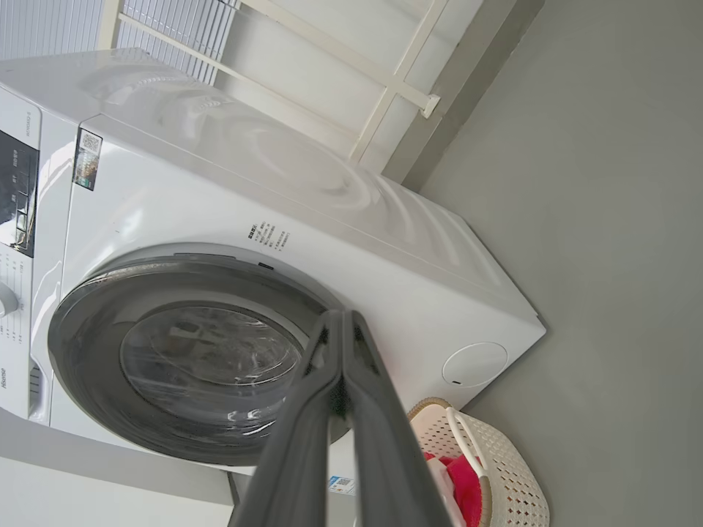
Between the surface at (242,372) and the surface at (549,167), the nearer to the camera turns out to be the surface at (242,372).
Looking through the camera, the surface at (142,329) is about 19.4 inches away.
In the comparison between the surface at (660,261) and the surface at (436,154), the closer to the camera is the surface at (660,261).
The scene depth at the surface at (284,202) is 17.2 inches.
Looking through the camera, the surface at (25,180) is about 15.0 inches away.
